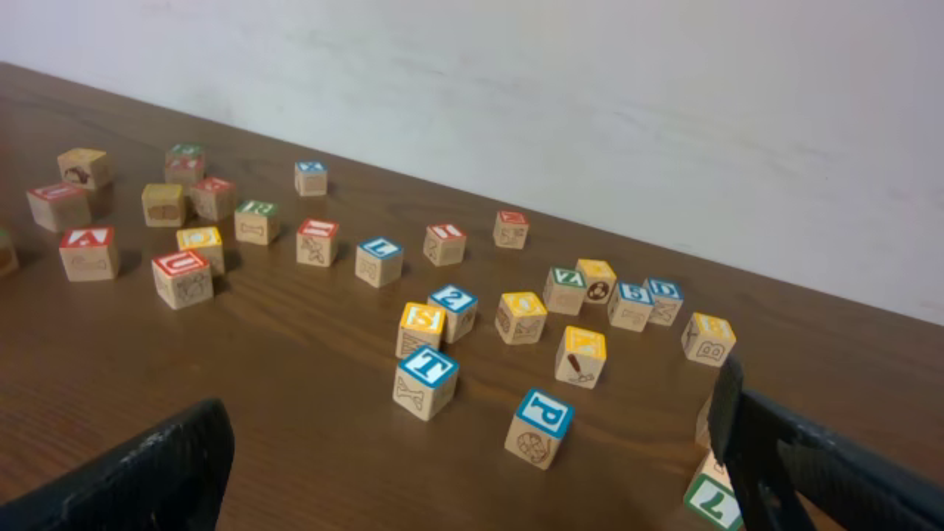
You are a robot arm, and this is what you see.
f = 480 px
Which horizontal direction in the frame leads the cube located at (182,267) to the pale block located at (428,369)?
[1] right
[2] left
1
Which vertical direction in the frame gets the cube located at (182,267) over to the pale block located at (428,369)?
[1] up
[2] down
2
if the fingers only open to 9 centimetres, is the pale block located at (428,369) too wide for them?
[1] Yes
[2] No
2
